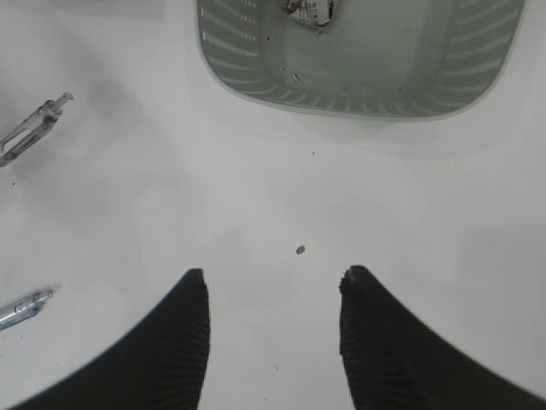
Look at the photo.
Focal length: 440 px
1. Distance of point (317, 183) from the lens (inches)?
Around 12.2 inches.
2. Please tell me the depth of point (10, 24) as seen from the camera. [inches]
Roughly 13.0 inches from the viewpoint.
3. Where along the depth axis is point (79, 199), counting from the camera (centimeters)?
Depth: 34.2 centimeters.
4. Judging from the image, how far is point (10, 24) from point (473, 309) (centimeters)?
Somewhere around 39.8 centimeters.
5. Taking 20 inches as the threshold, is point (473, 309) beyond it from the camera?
no
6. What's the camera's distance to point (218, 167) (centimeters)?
Roughly 32.0 centimeters from the viewpoint.
